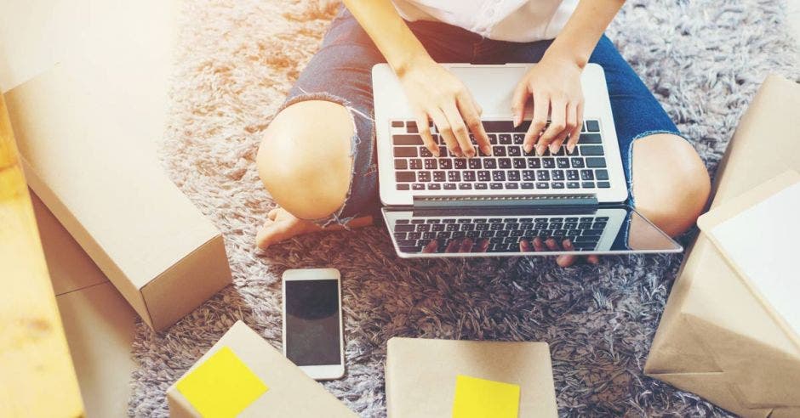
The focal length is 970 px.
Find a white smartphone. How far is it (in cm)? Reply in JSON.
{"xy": [314, 322], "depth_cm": 131.3}
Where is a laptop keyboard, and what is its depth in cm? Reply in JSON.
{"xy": [500, 162], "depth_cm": 119.5}
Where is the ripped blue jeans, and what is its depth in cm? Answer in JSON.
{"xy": [448, 45], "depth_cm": 132.2}
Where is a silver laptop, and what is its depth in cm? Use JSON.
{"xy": [505, 178], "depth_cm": 118.7}
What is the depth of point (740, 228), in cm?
110.5
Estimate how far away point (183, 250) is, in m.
1.20
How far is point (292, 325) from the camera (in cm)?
130.7
